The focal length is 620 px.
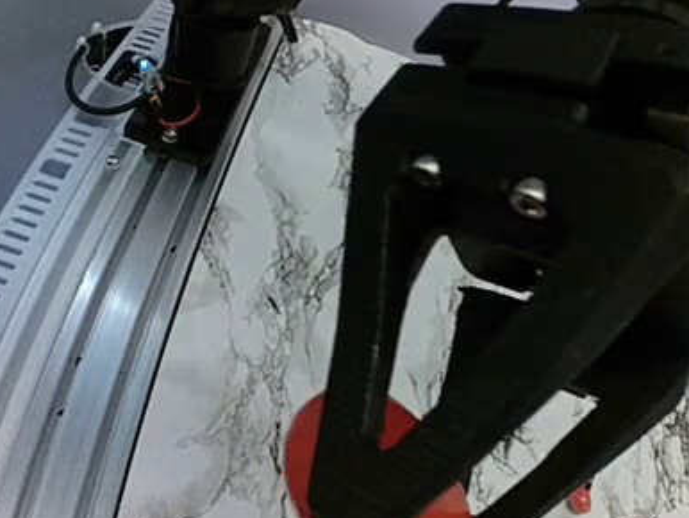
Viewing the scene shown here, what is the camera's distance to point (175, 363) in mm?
330

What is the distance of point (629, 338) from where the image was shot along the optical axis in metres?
0.138

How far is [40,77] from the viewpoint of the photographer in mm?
425

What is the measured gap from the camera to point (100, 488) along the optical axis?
27.5 centimetres

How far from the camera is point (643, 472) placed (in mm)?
387

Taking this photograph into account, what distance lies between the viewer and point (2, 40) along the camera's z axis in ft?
1.428

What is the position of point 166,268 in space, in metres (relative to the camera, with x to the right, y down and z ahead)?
(-0.108, 0.006, 0.365)

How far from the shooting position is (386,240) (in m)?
0.110

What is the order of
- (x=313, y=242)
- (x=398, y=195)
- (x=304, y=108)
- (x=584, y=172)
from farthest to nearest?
(x=304, y=108), (x=313, y=242), (x=398, y=195), (x=584, y=172)

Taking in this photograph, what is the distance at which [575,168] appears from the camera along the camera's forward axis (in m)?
0.092

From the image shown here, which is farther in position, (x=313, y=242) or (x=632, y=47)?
(x=313, y=242)

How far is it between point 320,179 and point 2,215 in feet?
0.749

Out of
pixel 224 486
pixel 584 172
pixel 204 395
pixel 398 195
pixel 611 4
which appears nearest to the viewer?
pixel 584 172

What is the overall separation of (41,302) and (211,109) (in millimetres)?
198

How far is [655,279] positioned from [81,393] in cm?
29.3

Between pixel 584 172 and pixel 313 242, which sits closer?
pixel 584 172

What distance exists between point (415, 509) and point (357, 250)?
1.83 inches

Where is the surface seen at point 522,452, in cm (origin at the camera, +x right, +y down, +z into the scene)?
(11.2, 12.4, 36.8)

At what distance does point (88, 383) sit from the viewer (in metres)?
0.306

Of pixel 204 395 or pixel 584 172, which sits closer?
pixel 584 172

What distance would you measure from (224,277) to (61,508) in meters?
0.170

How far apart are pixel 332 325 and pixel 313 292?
26mm

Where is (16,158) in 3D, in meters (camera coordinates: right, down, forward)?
(-0.224, -0.067, 0.375)
